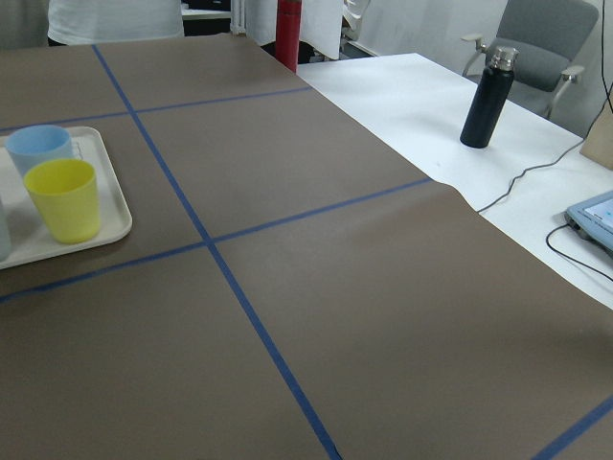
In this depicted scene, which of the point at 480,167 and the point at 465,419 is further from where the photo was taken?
the point at 480,167

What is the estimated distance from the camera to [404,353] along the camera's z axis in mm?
473

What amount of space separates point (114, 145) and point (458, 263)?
1.888 ft

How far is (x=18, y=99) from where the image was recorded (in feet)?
2.733

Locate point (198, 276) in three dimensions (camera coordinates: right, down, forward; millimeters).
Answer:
(-130, 57, 530)

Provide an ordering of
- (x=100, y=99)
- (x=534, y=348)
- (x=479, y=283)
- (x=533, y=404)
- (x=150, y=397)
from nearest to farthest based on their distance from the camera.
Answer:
(x=150, y=397) < (x=533, y=404) < (x=534, y=348) < (x=479, y=283) < (x=100, y=99)

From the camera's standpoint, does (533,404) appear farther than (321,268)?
No

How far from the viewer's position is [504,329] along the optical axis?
0.512 meters

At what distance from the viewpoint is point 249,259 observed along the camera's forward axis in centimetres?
56.2

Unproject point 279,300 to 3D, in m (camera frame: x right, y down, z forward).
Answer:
(-0.033, 0.083, 0.513)

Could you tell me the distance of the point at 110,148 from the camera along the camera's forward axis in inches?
28.90

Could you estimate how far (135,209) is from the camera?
2.022 feet

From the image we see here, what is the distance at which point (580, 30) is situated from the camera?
209.7 cm

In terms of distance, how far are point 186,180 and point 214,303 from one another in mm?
252

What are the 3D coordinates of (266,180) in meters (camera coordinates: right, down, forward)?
(-0.065, -0.076, 0.702)

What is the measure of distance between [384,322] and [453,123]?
83.8 centimetres

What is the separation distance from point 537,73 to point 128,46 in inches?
78.69

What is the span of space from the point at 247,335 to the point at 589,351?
38.4 cm

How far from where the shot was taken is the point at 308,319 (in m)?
0.496

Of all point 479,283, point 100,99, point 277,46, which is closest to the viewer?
point 479,283

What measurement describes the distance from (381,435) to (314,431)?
0.200 feet

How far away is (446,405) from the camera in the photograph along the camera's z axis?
0.430 m

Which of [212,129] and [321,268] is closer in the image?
[321,268]
